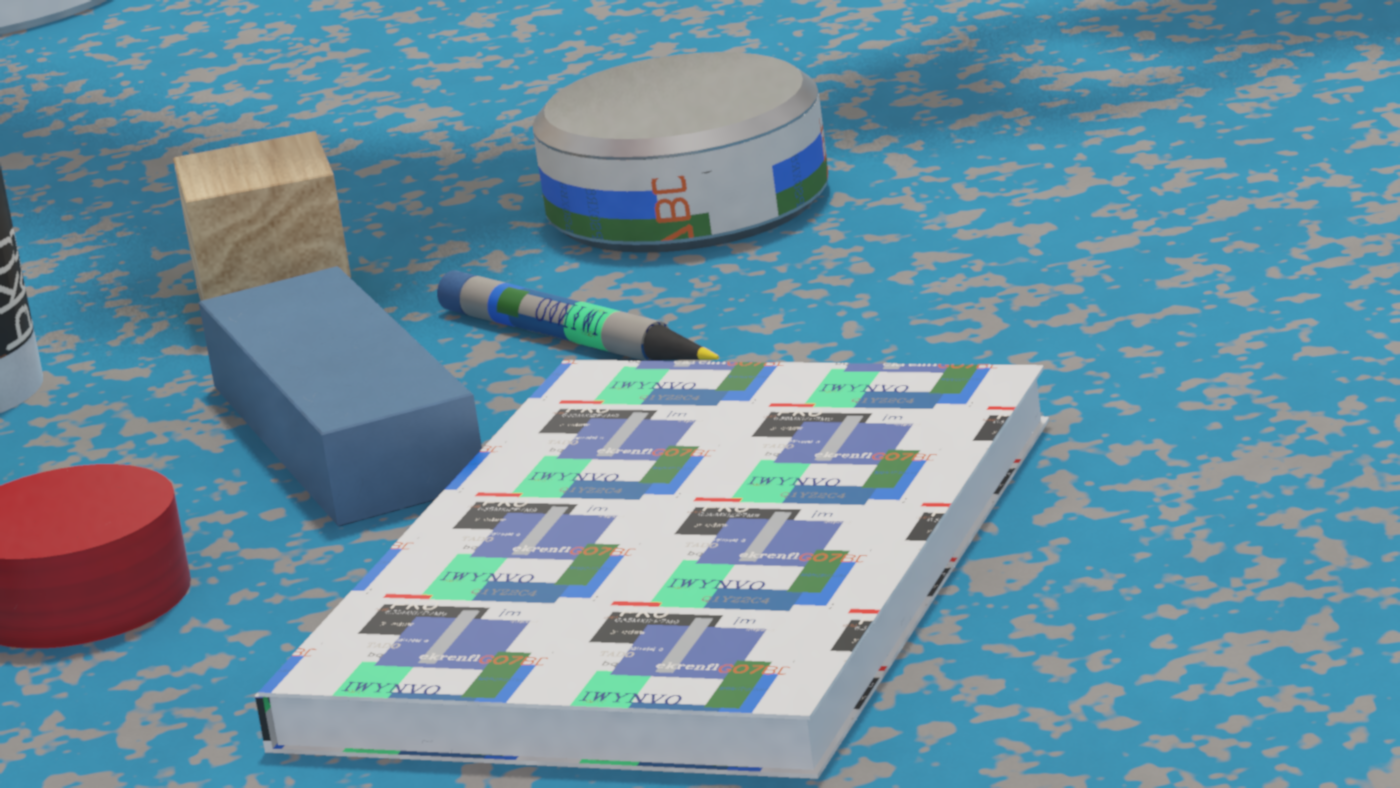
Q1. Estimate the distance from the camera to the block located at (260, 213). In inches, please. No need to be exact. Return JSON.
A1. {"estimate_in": 47}

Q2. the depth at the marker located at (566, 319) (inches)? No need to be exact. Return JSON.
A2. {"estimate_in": 46}

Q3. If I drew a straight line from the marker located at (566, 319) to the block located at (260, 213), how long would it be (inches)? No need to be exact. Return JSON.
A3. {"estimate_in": 4}

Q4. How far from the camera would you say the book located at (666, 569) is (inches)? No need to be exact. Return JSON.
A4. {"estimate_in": 39}

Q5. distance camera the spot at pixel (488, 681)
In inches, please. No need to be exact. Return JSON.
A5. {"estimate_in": 37}

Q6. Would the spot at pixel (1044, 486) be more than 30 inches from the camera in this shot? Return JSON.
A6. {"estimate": true}

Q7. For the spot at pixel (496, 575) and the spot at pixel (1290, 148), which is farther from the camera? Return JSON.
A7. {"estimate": "spot at pixel (1290, 148)"}

